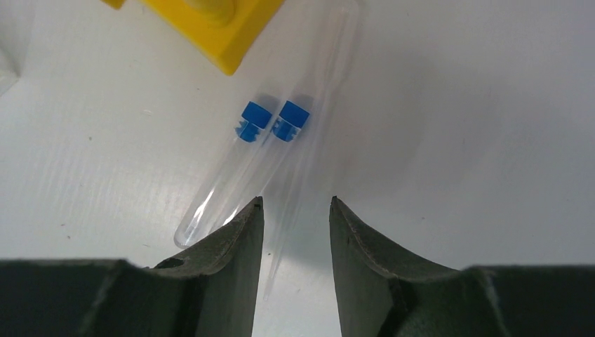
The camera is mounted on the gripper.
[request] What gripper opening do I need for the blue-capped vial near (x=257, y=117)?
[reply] approx. 1.1 centimeters
